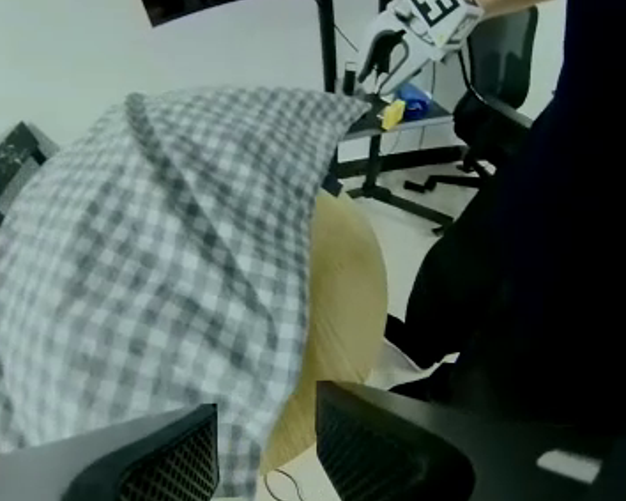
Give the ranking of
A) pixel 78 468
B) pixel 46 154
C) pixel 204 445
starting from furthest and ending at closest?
1. pixel 46 154
2. pixel 204 445
3. pixel 78 468

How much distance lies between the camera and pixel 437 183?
1514 mm

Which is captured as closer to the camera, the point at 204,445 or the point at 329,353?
the point at 204,445

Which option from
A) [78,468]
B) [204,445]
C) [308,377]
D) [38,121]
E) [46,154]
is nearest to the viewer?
[78,468]

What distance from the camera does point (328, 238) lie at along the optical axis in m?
0.406

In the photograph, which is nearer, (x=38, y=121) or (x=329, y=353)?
(x=329, y=353)

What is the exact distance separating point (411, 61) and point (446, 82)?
1.122 m

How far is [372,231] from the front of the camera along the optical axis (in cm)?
41.7

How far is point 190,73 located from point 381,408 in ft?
4.076

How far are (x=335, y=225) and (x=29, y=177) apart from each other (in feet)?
5.332

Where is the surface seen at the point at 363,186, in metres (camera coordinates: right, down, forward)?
(0.255, -0.318, 1.334)

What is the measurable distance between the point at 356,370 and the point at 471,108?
1279 mm

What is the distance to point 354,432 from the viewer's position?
0.072 meters

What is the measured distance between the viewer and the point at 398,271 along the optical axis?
1.199 meters

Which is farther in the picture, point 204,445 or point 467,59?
point 467,59

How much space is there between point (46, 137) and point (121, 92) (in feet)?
1.562

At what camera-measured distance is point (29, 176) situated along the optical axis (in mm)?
901

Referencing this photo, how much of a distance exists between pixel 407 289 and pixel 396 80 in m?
0.938

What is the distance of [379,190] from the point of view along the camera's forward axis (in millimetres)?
1323

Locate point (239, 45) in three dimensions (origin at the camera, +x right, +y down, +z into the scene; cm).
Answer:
(-25.7, -81.2, 87.5)

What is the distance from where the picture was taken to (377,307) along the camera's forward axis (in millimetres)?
339

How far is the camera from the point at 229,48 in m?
0.875

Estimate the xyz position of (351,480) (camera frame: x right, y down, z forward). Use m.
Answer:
(0.016, 0.077, 0.074)
